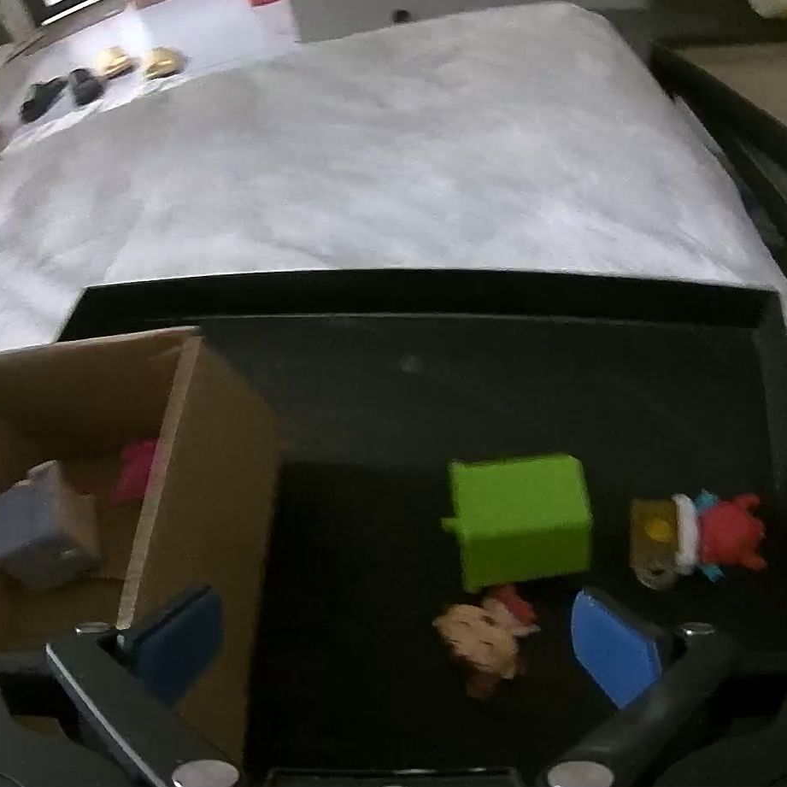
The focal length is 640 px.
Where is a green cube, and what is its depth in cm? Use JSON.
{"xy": [521, 515], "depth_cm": 21.0}
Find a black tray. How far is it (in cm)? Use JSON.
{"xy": [388, 376], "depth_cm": 29.7}
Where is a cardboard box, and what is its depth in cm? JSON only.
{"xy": [70, 403], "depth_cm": 25.4}
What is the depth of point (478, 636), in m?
0.21
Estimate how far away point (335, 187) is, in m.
0.39
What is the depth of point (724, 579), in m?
0.22
